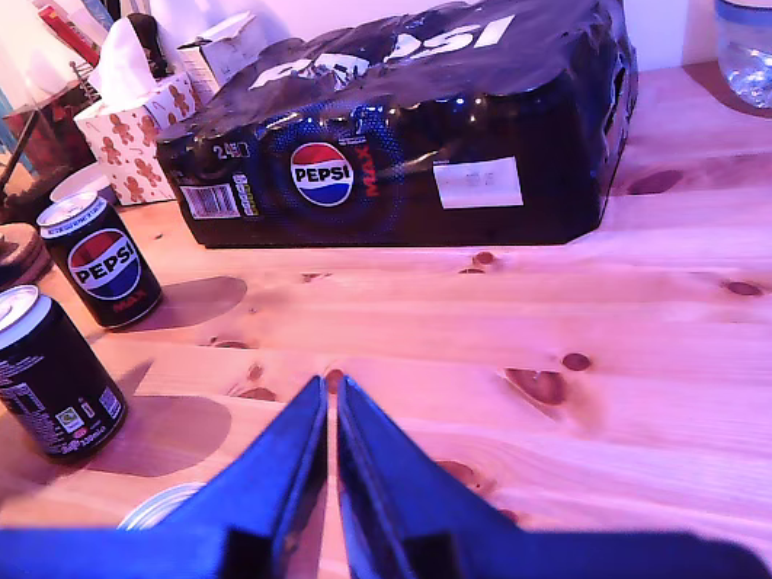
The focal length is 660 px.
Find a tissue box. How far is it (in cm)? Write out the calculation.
Position in the image: (122, 134)
Edges: (133, 103), (166, 199)
Apparent size = sqrt((166 - 133)**2 + (199 - 103)**2) = 102 px
True size ~ 12.5 cm
Depth = focal length * true size / apparent size = 660 * 12.5 / 102 = 80.9 cm
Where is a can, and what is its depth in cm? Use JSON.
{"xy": [25, 348], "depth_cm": 41.9}
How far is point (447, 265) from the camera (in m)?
0.504
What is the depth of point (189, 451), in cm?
43.3
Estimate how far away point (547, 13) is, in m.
0.527
